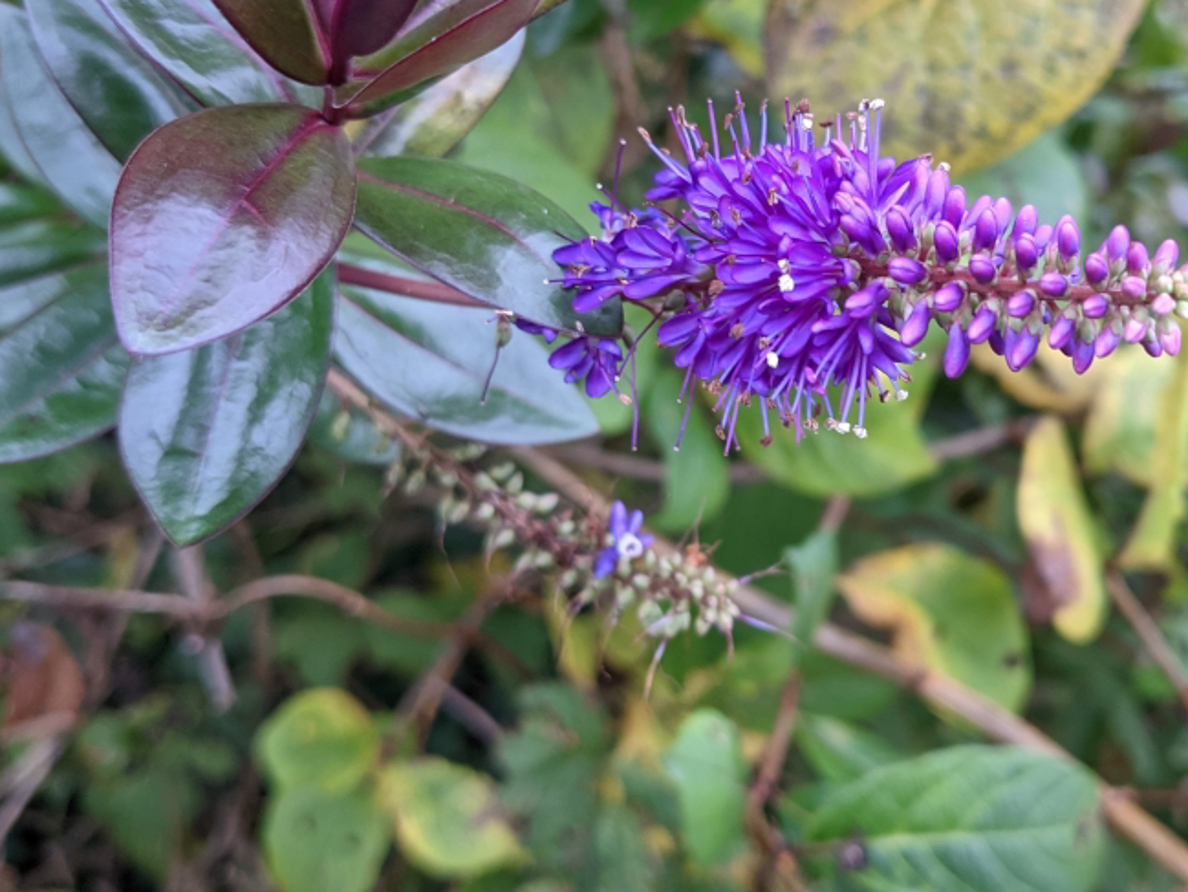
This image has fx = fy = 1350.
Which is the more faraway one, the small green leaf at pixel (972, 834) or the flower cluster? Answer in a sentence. The small green leaf is more distant.
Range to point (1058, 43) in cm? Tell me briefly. Somewhere near 21.6cm.
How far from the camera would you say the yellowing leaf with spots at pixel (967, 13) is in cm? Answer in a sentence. Its depth is about 21.9cm.
